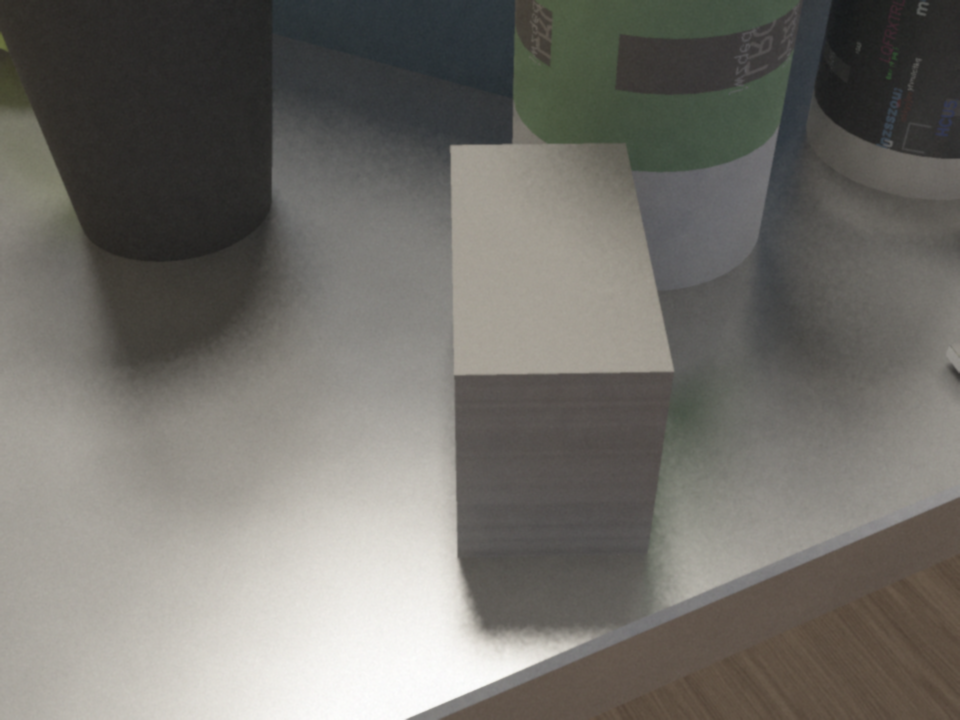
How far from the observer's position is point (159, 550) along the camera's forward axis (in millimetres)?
280

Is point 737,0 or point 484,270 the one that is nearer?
point 484,270

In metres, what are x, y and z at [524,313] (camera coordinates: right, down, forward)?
(0.009, -0.010, 0.255)

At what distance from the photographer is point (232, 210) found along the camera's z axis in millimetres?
358

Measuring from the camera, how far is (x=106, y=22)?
300 mm

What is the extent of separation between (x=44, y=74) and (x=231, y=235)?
7.1cm

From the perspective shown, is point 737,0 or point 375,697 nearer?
point 375,697

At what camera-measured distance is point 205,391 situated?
31.9cm

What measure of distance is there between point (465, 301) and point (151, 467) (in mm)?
95

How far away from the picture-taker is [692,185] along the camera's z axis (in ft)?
1.076

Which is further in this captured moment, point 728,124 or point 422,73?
point 422,73

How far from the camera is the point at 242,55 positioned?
0.328 metres

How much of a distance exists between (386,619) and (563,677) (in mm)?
40

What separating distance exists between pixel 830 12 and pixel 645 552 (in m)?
0.200

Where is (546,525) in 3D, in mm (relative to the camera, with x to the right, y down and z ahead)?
(15, 37, 272)

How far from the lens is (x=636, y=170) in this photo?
12.76 inches

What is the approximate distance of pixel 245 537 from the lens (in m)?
0.283
